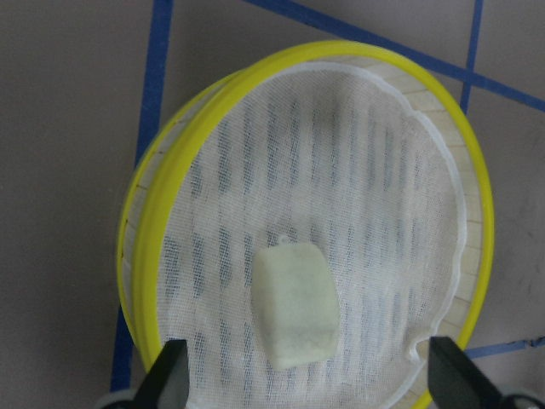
> how far the point at (20, 76) from the point at (527, 162)
Use centimeters.
approximately 40.6 centimetres
> What's the depth of the point at (387, 128) in this frame? Use centimeters.
approximately 24.2 centimetres
> Depth of the point at (167, 250) from the viewer? Use centimeters.
approximately 18.6 centimetres
> Is it the case that the point at (433, 383) lies farther from the camera than the point at (145, 166)?
no
> So how far away from us is the point at (85, 55) in this picture? Use centimeters.
approximately 18.7 centimetres
> From where the camera stands, is the point at (20, 76) or the point at (527, 162) closer?
the point at (20, 76)
> how far apart the point at (387, 128) and the point at (145, 166)
Use centimeters.
approximately 14.4 centimetres
> Measure how far the point at (433, 383) and the point at (167, 250) are from each other. Use centimeters.
approximately 12.4 centimetres
